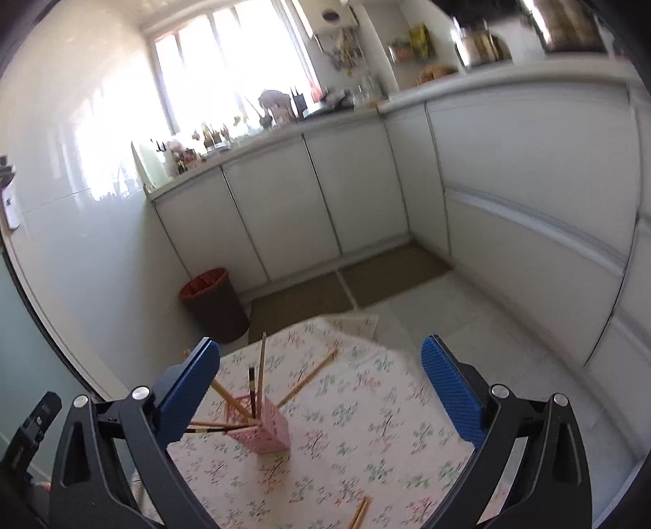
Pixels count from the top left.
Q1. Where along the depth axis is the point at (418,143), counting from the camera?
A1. 85.9 centimeters

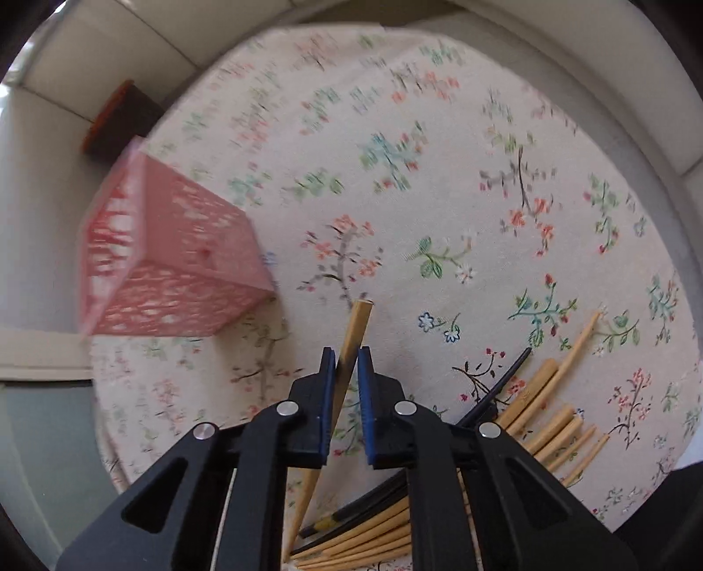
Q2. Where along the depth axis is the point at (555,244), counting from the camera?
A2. 11.7 centimeters

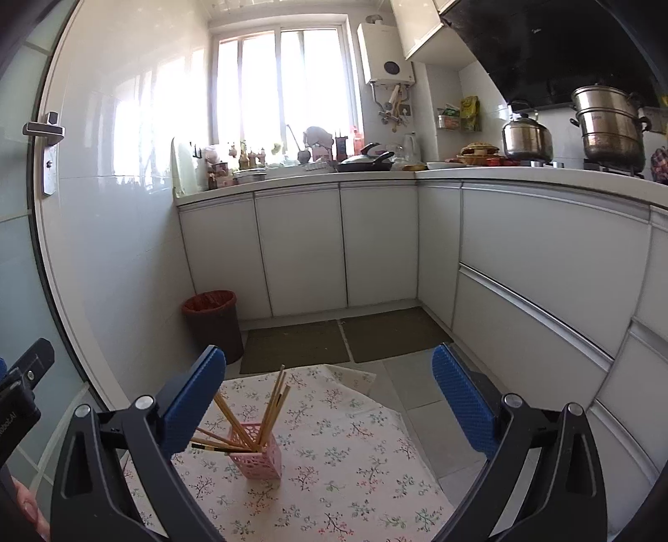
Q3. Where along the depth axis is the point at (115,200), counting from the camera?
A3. 59.7 centimeters

